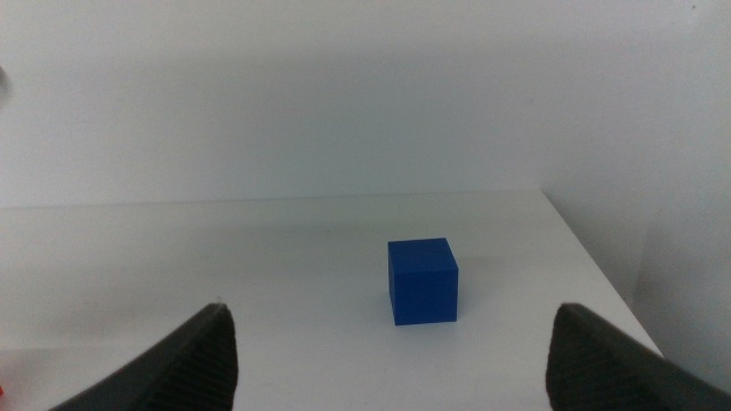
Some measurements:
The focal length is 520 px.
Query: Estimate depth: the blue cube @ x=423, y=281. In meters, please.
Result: 0.395
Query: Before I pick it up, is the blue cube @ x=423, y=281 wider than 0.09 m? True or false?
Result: False
